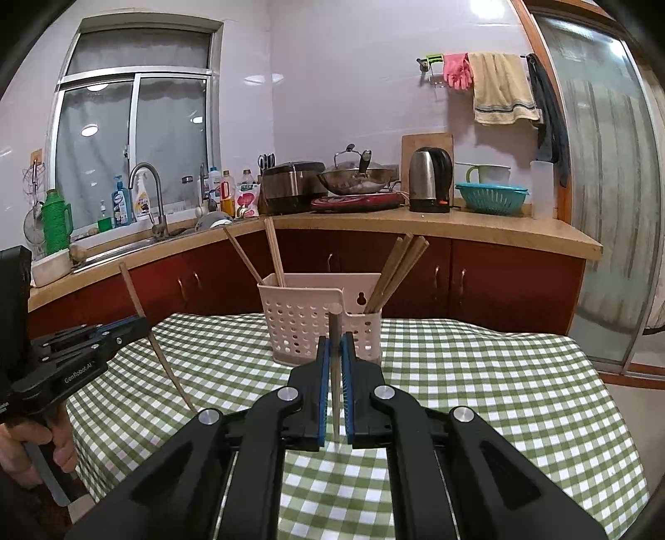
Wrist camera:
(1) Depth to the point at (336, 160), please. No need to be exact. Tell me briefly.
Solution: It's roughly 869 millimeters from the lens.
(2) Range to the point at (214, 403)? No need to be exact. Tell me briefly.
Solution: That's 322 millimeters.
(3) In this picture, how far from the camera is the point at (336, 126)? No need to be exact. Tell me briefly.
Solution: Looks like 1263 millimeters.
(4) If I'm looking through this camera, how far away is the point at (449, 419)? No need to be exact. Tell me briefly.
Solution: Roughly 65 millimeters.
(5) What is the distance between the camera and the point at (479, 264)? No need to be exact. Tell me briefly.
Solution: Its depth is about 562 millimeters.
(6) Depth of the point at (162, 131) from the viewer? No need to be exact. Tell me briefly.
Solution: It's about 1111 millimeters away.
(7) Does the point at (183, 172) sit beyond the 620 millimeters mark from the camera? Reply YES or NO.
Solution: YES
(8) Can you measure the point at (214, 403) to the point at (183, 172)? No need to be exact. Tell me briefly.
Solution: That's roughly 1508 millimeters.
